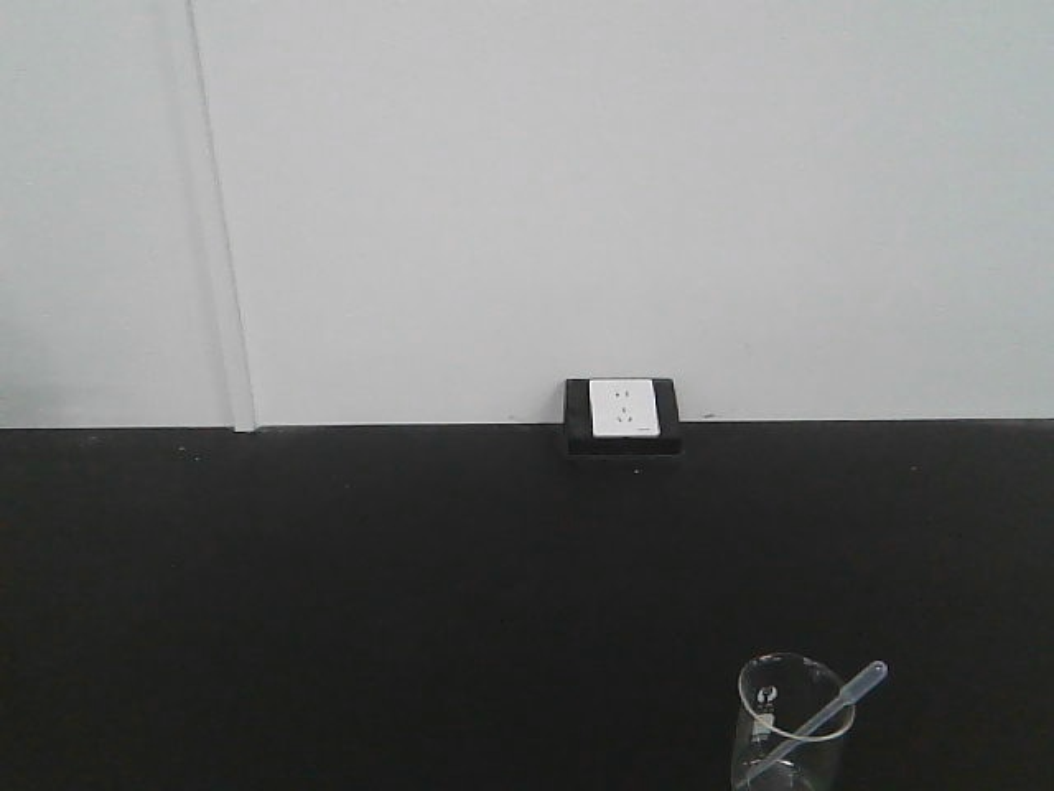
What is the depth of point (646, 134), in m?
0.968
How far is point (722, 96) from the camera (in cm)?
95.6
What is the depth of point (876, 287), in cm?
106.7
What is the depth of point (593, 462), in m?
1.037
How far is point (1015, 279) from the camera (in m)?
1.054
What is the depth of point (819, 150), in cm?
98.8
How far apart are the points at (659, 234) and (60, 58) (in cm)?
72.2
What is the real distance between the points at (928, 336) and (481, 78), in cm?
67.6
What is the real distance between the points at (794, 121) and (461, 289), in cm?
45.4
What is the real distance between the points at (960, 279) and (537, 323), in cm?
55.4
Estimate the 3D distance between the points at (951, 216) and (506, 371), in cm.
59.8
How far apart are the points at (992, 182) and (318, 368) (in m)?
0.886
